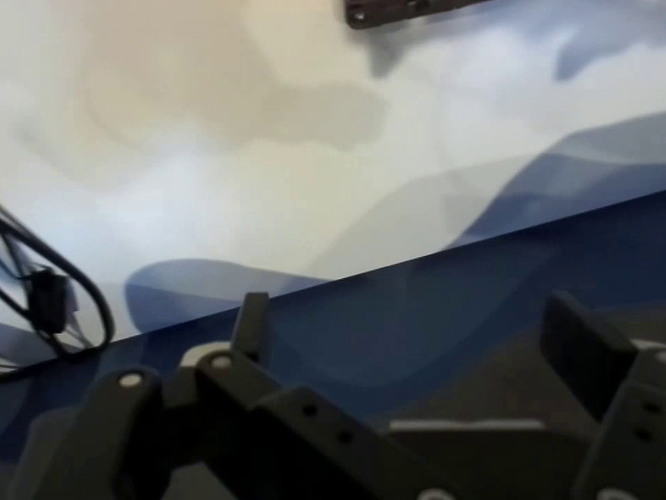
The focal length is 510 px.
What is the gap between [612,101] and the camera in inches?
11.51

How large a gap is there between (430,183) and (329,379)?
0.169 meters

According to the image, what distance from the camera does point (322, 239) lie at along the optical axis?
0.399 meters

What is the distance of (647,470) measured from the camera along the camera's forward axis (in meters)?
0.076

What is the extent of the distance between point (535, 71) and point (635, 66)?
0.164 feet

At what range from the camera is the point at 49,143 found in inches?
12.66

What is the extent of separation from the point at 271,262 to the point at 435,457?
346 millimetres

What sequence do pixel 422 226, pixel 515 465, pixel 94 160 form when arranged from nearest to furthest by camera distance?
1. pixel 515 465
2. pixel 94 160
3. pixel 422 226

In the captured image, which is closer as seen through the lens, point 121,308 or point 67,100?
point 67,100

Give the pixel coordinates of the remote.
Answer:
(411, 10)

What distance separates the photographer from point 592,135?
0.312m

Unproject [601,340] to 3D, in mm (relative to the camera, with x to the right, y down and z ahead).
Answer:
(67, 23, 130)

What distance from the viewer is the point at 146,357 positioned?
523 millimetres

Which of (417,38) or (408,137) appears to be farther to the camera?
(408,137)

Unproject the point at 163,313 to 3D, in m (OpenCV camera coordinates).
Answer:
(-0.170, 0.064, 0.503)

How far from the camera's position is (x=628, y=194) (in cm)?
35.2

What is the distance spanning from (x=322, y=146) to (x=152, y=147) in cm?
11.0

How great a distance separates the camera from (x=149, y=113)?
0.991 ft
